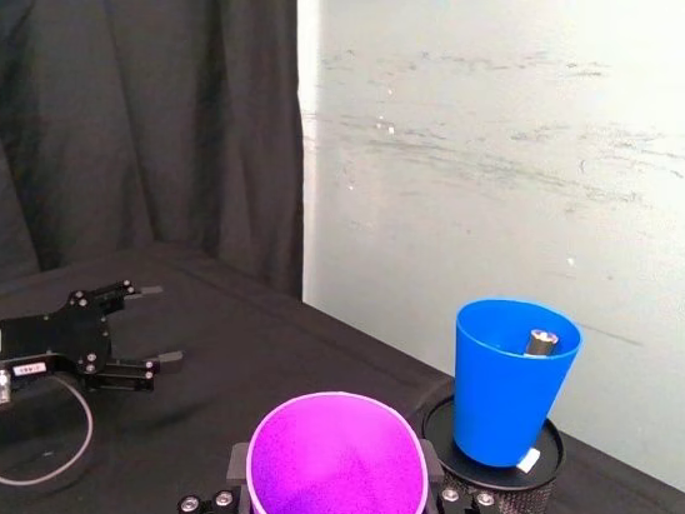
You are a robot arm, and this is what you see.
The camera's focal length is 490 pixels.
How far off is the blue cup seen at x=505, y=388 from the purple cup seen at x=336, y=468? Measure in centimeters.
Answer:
11.9cm
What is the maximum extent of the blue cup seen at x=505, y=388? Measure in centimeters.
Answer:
9.4cm
